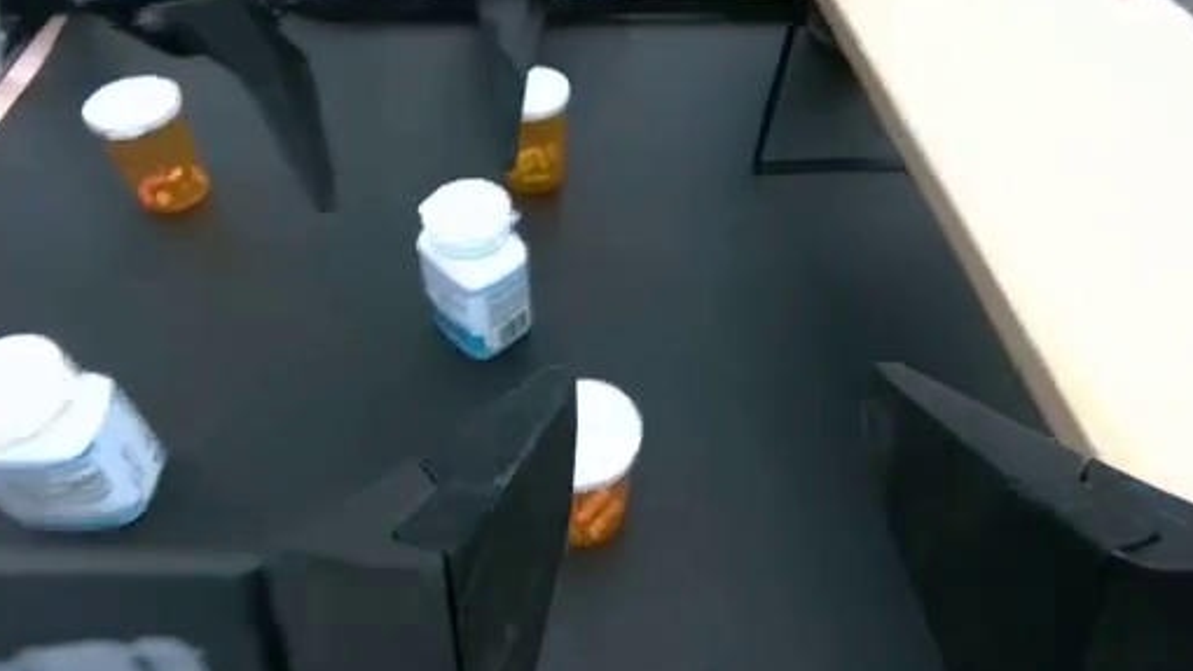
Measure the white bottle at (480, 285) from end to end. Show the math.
True span ≈ 9.0 cm
Endpoints: (454, 181), (497, 353)
Span in pixels = √((497 − 454)² + (353 − 181)²) = 177 px
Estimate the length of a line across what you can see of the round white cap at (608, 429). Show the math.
True span ≈ 4.0 cm
Endpoints: (607, 486), (610, 385)
Span in pixels = √((610 − 607)² + (486 − 385)²) = 101 px
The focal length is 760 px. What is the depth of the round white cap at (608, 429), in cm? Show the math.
Distance = focal length × true span ÷ span in pixels = 760 × 4.0 ÷ 101 = 30.1 cm
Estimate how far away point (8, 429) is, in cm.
27.1
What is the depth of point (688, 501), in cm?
34.7
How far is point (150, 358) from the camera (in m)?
0.377
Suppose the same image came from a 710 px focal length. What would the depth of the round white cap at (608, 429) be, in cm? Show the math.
Distance = focal length × true span ÷ span in pixels = 710 × 4.0 ÷ 101 = 28.1 cm
